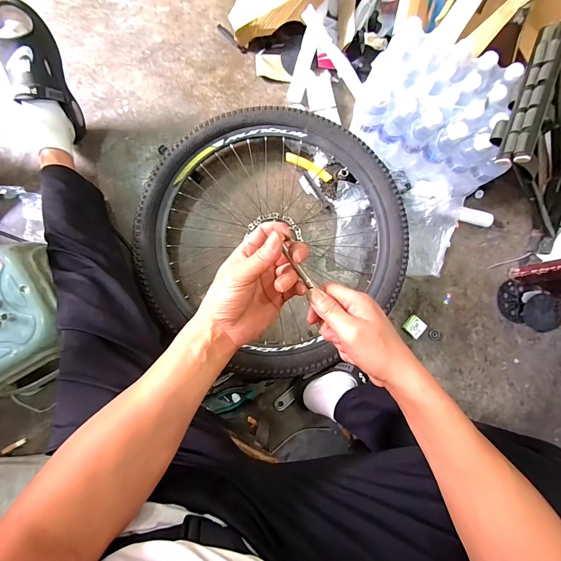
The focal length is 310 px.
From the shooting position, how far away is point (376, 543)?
338 millimetres

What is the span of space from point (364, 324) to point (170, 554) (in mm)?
259

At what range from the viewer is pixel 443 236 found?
82.9cm

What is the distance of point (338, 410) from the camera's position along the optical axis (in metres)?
0.62

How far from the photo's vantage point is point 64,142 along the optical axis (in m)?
0.70

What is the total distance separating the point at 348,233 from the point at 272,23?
0.57m

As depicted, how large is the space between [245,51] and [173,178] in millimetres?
449

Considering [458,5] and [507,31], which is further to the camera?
[458,5]

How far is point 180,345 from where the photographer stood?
12.82 inches

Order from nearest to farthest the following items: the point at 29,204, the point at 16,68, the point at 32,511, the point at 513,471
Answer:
the point at 32,511
the point at 513,471
the point at 16,68
the point at 29,204

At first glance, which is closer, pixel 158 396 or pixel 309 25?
pixel 158 396

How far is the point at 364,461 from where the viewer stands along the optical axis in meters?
0.41

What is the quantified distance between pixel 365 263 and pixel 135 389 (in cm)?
66.3

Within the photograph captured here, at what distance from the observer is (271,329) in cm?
79.3

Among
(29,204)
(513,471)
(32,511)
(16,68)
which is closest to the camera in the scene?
(32,511)

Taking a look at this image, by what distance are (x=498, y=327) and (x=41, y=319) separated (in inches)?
41.99

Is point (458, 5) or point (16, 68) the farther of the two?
point (458, 5)

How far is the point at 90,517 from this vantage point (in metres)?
0.25

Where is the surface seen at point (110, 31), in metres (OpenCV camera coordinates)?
(-0.468, -0.686, 0.848)

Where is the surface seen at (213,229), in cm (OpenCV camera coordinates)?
(-17.7, -13.4, 81.1)

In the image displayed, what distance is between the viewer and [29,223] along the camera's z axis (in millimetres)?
757

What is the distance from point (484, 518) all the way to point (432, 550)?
8.7 centimetres

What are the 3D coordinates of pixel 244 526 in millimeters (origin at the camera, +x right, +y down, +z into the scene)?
(-39, 264, 328)
